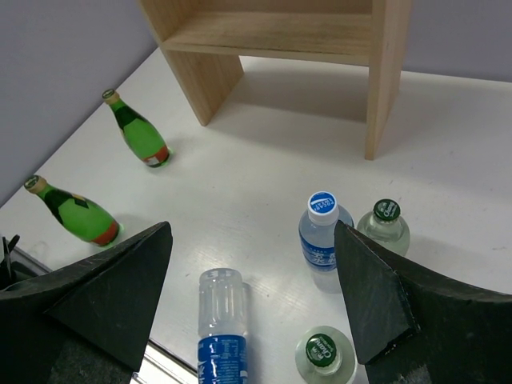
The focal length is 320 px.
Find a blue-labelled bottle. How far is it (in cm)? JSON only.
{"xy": [222, 312], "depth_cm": 44.0}
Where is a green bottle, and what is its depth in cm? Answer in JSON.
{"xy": [78, 214], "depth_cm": 53.5}
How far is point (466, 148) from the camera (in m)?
0.544
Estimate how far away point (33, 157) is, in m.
0.792
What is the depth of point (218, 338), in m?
0.411
